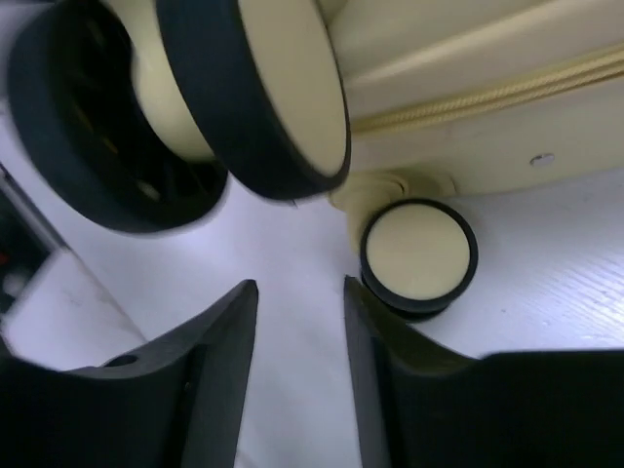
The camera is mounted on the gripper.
What's the distance from the claw tips to the caster wheel seen at (x=59, y=85)? Roughly is fine. Don't use digits. Ten centimetres
